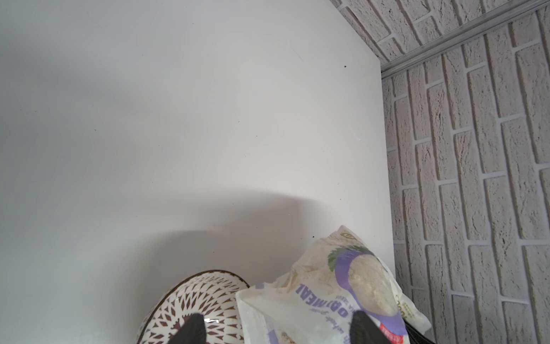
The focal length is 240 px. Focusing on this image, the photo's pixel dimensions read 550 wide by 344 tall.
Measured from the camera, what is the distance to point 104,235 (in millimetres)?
200

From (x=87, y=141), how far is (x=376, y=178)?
567mm

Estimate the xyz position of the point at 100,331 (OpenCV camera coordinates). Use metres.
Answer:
(-0.139, 0.119, 0.188)

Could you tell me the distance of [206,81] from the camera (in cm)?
29.2

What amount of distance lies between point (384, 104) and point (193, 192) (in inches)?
28.05

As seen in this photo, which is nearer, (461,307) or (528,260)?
(528,260)

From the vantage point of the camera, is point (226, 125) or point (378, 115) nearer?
point (226, 125)

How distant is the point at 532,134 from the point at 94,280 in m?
0.787

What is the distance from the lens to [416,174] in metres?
0.664

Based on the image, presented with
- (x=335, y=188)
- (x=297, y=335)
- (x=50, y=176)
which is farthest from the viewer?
(x=335, y=188)

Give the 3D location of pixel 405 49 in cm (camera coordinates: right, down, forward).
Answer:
(37.8, -32.9, 68.9)

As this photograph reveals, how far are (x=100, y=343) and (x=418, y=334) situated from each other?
0.310 metres

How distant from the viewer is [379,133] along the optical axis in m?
0.648

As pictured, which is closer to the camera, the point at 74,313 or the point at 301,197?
the point at 74,313

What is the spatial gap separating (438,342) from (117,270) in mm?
716

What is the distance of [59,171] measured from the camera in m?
0.188

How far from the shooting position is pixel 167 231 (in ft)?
0.767

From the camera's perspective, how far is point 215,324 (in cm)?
22.6

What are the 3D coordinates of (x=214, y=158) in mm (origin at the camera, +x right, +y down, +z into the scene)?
(-70, -14, 282)

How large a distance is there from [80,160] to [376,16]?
66.6 centimetres

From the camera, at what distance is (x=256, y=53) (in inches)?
14.18

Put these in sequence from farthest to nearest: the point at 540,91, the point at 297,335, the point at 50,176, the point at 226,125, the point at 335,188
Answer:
1. the point at 540,91
2. the point at 335,188
3. the point at 226,125
4. the point at 50,176
5. the point at 297,335

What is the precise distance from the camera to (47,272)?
174 mm
